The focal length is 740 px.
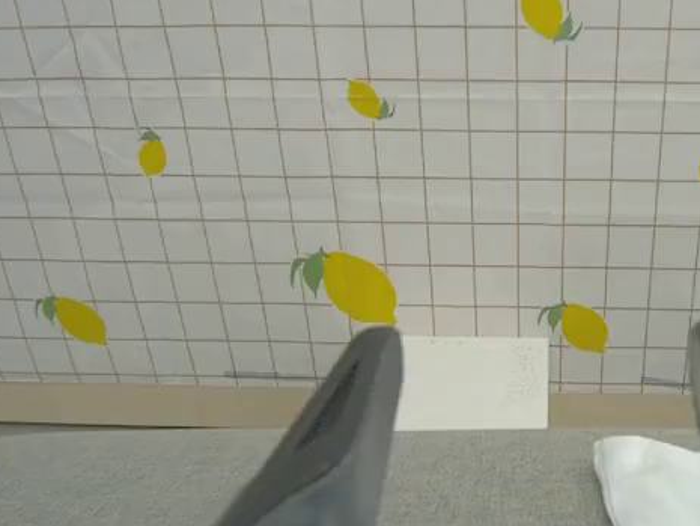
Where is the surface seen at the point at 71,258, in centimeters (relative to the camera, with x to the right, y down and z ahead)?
(-31.9, -0.4, 95.8)

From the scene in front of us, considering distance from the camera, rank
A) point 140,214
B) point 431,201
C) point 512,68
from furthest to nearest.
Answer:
point 140,214 > point 431,201 > point 512,68

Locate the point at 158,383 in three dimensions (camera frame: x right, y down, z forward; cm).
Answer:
(-23.8, 15.4, 101.1)

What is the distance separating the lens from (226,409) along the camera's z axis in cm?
100.6

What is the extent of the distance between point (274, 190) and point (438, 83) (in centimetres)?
22.0

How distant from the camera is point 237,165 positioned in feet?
2.818

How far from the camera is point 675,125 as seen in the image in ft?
2.376

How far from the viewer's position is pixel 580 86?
73.5cm

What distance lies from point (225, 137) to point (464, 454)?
59.1cm

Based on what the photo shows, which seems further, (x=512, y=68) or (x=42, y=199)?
(x=42, y=199)

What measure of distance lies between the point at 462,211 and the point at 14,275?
21.57 inches

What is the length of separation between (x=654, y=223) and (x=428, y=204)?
249mm

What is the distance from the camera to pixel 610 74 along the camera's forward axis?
0.722 m

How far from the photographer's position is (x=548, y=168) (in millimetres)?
776

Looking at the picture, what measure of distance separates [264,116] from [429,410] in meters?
0.354

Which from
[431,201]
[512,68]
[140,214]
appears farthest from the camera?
[140,214]

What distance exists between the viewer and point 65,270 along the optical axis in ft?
3.173

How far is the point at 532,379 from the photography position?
30.83 inches

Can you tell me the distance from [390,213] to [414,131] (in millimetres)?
97

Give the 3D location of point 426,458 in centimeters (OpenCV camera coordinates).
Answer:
(3.3, 8.7, 33.0)

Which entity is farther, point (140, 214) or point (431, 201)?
point (140, 214)

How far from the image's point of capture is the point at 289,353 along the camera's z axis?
947 millimetres
